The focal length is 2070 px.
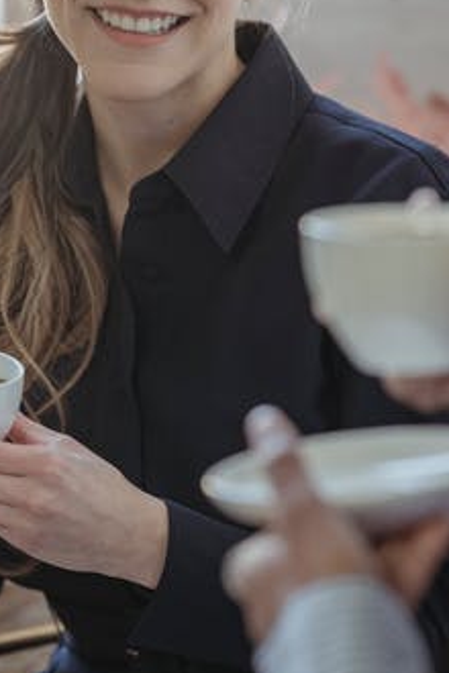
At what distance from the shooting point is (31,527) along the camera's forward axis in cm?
139

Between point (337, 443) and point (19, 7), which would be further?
point (19, 7)

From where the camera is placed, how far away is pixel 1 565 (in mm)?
1715

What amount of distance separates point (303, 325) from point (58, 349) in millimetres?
210

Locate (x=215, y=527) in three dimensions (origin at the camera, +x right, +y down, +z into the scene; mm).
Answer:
(-7, 137, 1487)

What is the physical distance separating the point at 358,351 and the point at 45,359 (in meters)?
0.73

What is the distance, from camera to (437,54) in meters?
2.59

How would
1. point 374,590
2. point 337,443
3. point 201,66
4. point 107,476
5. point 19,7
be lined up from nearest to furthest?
point 374,590 < point 337,443 < point 107,476 < point 201,66 < point 19,7

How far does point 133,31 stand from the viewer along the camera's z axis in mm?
1655

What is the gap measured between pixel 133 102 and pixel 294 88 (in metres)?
0.13

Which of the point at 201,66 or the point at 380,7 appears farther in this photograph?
the point at 380,7

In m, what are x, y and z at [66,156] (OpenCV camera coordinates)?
(-0.13, -0.15, 1.75)

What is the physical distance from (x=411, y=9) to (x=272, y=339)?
1.08 meters

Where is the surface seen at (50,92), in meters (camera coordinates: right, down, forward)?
(-0.15, -0.21, 1.78)

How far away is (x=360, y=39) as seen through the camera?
258 cm

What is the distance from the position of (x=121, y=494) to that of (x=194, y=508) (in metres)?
0.21

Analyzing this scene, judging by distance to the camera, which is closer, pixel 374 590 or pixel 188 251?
pixel 374 590

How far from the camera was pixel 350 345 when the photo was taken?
0.98 meters

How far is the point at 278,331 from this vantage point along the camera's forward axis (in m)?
1.61

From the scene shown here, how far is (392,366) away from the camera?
979mm

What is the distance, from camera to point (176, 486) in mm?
1629

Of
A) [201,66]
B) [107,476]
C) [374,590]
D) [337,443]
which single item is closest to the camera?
[374,590]

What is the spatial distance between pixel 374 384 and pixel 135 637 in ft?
0.85
